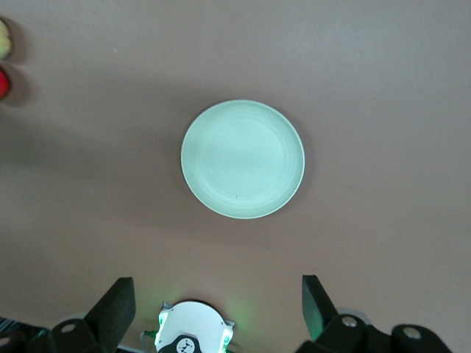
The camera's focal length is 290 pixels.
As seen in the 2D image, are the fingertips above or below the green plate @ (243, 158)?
below
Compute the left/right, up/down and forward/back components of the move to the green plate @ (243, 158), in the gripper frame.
right 25 mm, up 52 mm and forward 379 mm
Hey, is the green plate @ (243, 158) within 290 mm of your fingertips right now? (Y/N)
N
